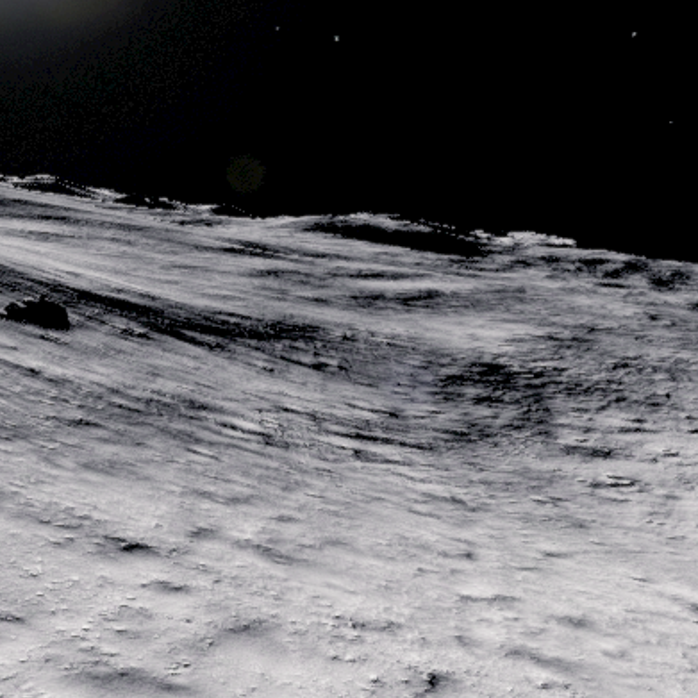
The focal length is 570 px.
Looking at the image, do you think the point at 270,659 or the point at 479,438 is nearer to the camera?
the point at 270,659

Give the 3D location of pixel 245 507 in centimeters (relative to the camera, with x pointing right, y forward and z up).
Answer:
(-203, 1140, -295)

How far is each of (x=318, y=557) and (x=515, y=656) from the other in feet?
10.5

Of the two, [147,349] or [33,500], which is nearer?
[33,500]

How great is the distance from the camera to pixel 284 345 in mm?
33693

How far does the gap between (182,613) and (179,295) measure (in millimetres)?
35681

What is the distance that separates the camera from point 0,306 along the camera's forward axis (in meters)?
21.2

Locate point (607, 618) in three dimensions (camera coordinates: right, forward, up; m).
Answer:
(4.32, 10.76, -4.44)

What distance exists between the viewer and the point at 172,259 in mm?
65723

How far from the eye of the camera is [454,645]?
824 cm

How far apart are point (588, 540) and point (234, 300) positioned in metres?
33.3

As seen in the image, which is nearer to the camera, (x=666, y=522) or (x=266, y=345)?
(x=666, y=522)

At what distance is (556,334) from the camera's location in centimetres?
5853

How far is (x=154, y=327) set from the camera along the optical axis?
2832cm

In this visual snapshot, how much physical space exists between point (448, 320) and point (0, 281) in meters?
42.7

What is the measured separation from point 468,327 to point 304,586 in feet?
162

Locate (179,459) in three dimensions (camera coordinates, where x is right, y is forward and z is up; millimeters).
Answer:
(-3768, 12833, -2345)

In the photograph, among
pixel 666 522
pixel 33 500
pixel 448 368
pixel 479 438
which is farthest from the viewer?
pixel 448 368

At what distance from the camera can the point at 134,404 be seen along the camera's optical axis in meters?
16.3

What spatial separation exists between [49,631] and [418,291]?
2745 inches

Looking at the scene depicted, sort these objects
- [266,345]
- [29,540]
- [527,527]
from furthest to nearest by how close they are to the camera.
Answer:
[266,345] → [527,527] → [29,540]

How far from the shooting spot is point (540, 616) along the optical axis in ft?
33.1

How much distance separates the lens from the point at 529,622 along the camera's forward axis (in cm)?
976
